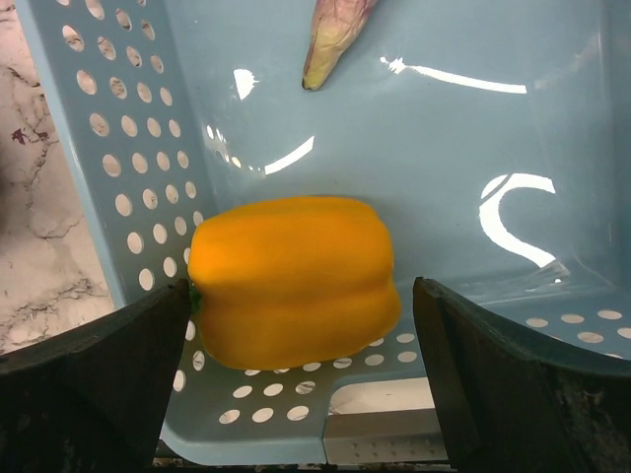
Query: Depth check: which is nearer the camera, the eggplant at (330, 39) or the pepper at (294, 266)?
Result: pepper
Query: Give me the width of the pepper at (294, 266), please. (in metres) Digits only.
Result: 0.073
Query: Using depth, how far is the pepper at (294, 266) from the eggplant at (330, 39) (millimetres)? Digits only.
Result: 97
